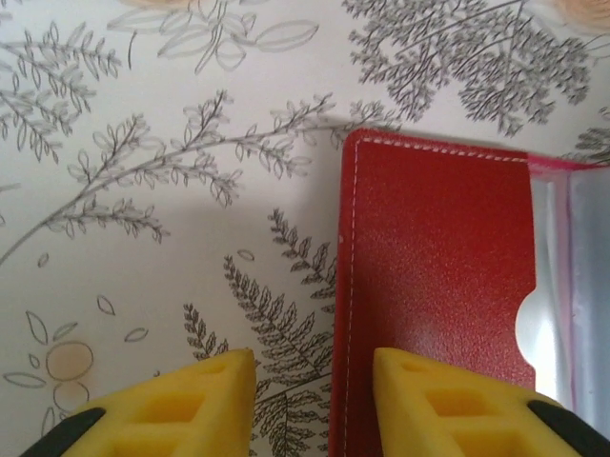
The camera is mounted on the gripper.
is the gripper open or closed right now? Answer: it's open, with a gap between the two fingers.
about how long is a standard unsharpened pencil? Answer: about 19 cm
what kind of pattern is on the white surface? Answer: line-drawn leaves and branches
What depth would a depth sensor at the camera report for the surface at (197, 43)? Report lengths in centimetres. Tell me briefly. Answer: Close to 11.5 centimeters.
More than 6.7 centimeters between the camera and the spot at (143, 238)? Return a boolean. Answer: true
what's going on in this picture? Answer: two yellow gripper fingers reach in over a red, leather-looking holder with clear plastic sleeves, lying on a white surface printed with plants.
